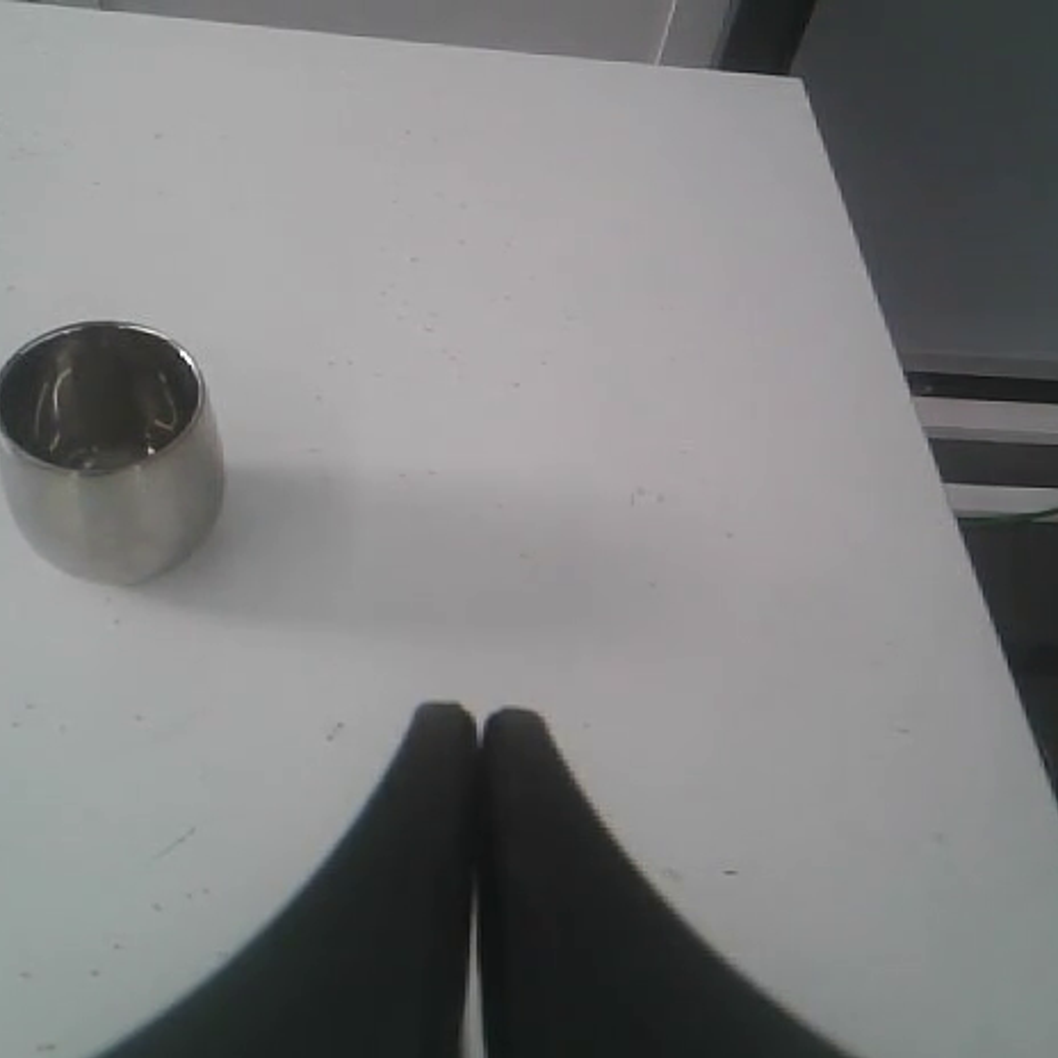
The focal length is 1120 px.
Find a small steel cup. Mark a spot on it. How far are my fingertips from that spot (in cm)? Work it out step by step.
Where the fingertips would meet: pixel (475, 798), depth ≈ 12.0 cm
Small steel cup: pixel (60, 393), depth ≈ 39.6 cm
Forward = object depth − fingertip depth = 39.6 − 12.0 = 27.6 cm
Right of the fingertips ≈ -14.7 cm
Down from the fingertips ≈ -6.9 cm
Distance = √(forward² + right² + down²) = √(27.6² + (-14.7)² + (-6.9)²) = 32.0 cm
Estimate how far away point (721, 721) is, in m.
0.411
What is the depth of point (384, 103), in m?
0.612
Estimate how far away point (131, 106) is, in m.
0.587
